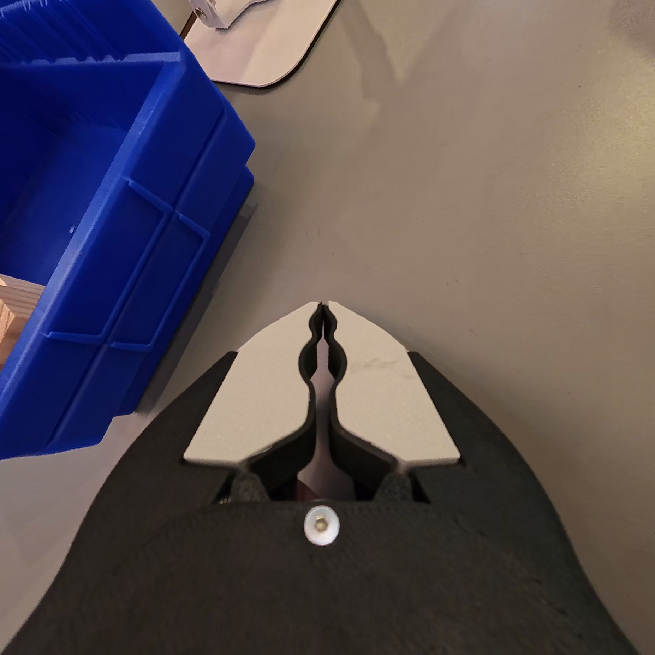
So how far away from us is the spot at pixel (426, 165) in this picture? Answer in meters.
0.153 meters
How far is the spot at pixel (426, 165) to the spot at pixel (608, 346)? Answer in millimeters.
117 millimeters
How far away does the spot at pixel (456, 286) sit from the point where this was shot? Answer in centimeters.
13.4 centimeters
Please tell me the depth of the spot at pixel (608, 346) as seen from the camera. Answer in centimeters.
10.8 centimeters
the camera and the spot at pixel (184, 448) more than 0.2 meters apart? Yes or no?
no
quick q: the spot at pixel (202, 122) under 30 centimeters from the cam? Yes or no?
yes
